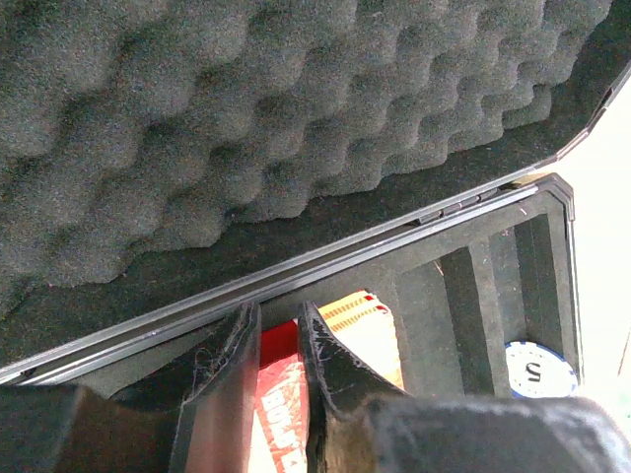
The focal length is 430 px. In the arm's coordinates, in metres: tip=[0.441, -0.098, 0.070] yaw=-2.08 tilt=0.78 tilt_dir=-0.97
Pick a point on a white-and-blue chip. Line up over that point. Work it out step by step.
White-and-blue chip: at (541, 373)
Spot straight below the gripper: (271, 307)
Gap right in the picture ≈ 0.147 m
Gap up in the picture ≈ -0.054 m
Picture right, in the arm's axes = (cos(yaw), sin(yaw)) = (cos(-2.08), sin(-2.08)) = (-0.487, -0.873)
Picture up, in the arm's axes = (-sin(yaw), cos(yaw)) = (0.873, -0.487)
Move = gap right · picture right + gap up · picture up = 0.147 · (-0.487, -0.873) + (-0.054) · (0.873, -0.487) = (-0.119, -0.102) m
New position = tip + move = (0.441, -0.098) + (-0.119, -0.102) = (0.322, -0.200) m
Distance to move = √((-0.119)² + (-0.102)²) = 0.157 m
Already lined up (within 0.02 m)? 0.157 ≥ 0.02, so no
